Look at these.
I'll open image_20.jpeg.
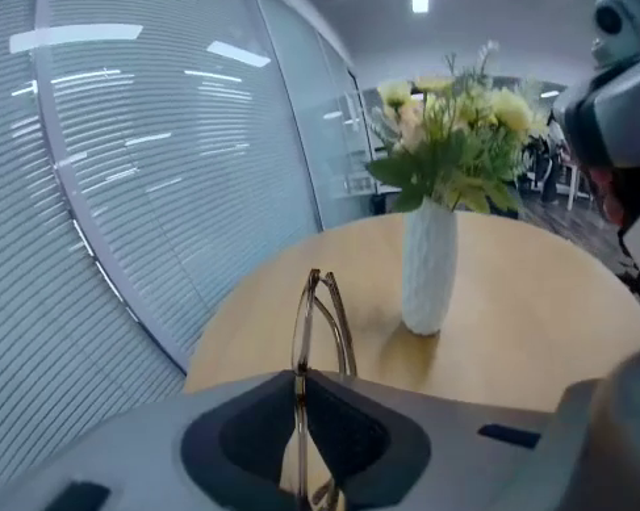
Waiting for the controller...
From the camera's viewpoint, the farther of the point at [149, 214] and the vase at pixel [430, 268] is the point at [149, 214].
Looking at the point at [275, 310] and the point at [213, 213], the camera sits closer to the point at [275, 310].
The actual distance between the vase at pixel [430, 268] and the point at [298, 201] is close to 96 centimeters.
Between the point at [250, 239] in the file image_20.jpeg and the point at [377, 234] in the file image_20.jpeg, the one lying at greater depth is the point at [250, 239] in the file image_20.jpeg.
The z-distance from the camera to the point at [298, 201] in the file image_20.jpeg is 109 centimeters.
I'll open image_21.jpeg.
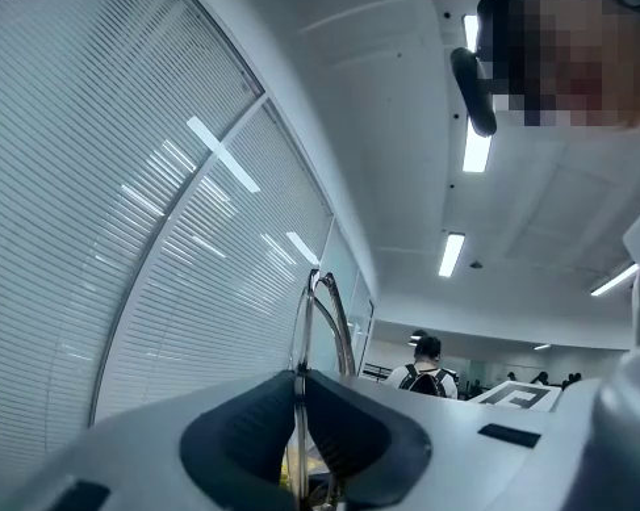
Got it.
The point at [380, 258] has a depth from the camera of 384 centimeters.
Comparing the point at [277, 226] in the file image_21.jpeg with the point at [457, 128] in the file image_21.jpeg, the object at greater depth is the point at [457, 128] in the file image_21.jpeg.
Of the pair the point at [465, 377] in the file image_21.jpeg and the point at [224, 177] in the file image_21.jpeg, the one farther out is the point at [465, 377] in the file image_21.jpeg.
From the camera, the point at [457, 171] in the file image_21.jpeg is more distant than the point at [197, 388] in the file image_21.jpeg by 170 centimeters.
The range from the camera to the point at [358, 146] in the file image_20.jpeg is 242 centimeters.
